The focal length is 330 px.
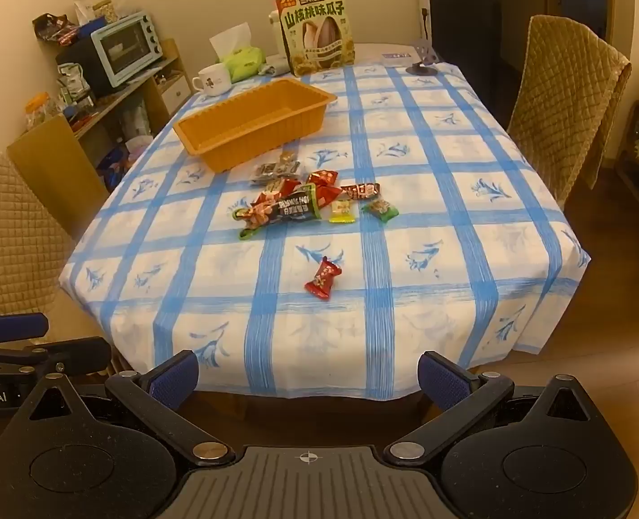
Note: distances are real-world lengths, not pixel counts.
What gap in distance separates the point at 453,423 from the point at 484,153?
532 millimetres

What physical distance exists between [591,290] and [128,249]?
1.544 m

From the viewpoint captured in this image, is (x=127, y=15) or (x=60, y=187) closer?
(x=60, y=187)

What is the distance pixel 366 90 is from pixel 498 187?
0.424 meters

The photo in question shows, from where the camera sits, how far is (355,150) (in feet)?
1.750

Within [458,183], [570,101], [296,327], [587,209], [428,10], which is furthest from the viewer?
[587,209]

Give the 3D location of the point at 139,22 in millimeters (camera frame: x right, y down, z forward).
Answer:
(-850, -1163, 1147)

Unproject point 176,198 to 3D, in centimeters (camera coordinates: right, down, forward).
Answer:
(-24.0, -10.4, 52.7)

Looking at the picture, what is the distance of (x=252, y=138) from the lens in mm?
527

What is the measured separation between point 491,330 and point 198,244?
1.264 feet

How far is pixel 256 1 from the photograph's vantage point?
122.0 centimetres

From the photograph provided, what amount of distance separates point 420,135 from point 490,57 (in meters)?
0.912

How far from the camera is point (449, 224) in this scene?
396mm

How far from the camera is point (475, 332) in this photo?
325 mm

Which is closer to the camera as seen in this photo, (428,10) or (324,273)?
(324,273)

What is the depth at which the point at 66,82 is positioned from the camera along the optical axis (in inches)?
39.28

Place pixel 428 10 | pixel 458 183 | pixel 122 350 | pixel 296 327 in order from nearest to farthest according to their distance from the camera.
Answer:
1. pixel 296 327
2. pixel 122 350
3. pixel 458 183
4. pixel 428 10

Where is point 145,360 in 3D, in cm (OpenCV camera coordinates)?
(-20.3, 11.6, 34.2)

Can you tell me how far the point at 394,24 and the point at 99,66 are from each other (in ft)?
4.304

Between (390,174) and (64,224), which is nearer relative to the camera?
(390,174)

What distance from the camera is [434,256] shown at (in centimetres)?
36.7

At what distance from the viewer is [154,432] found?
0.058 metres

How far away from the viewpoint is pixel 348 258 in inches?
15.11
